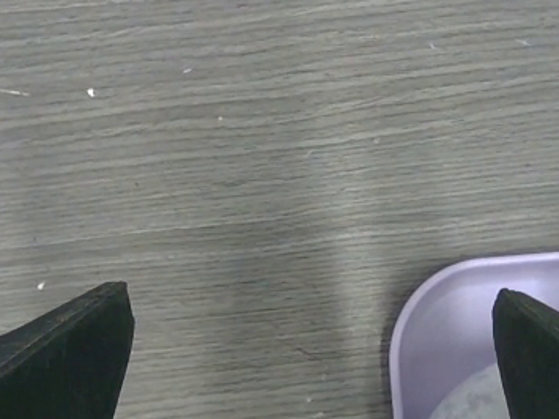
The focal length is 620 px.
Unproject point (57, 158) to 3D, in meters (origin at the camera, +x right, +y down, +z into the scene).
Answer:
(-0.081, -0.019, 0.231)

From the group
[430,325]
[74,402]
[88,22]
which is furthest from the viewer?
[88,22]

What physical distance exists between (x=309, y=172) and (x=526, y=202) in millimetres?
81

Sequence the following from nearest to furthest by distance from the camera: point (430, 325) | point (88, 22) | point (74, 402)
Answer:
point (74, 402)
point (430, 325)
point (88, 22)

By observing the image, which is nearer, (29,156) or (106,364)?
(106,364)

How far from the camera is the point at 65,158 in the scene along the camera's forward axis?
23.1cm

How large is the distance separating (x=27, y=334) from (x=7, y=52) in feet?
0.526

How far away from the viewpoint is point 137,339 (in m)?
0.222

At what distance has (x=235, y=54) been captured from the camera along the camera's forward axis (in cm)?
23.3

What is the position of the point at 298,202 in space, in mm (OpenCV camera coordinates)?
(7, -2, 226)

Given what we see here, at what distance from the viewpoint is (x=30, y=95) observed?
0.769ft

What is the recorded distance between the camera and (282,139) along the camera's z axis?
22.9 cm

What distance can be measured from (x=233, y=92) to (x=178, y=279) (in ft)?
0.235

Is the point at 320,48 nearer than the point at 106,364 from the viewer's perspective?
No

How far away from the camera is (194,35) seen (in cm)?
23.5

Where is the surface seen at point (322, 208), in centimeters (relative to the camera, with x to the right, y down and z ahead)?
(1.6, 0.0, 22.5)

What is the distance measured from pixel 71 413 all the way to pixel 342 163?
0.458 feet

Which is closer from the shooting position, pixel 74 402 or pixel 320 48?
pixel 74 402

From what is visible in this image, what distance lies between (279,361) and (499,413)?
0.289 feet

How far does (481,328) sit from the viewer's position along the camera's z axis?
21.4 cm

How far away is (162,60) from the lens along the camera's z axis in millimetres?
234

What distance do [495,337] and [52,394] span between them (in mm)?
98

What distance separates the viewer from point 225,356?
0.220 m
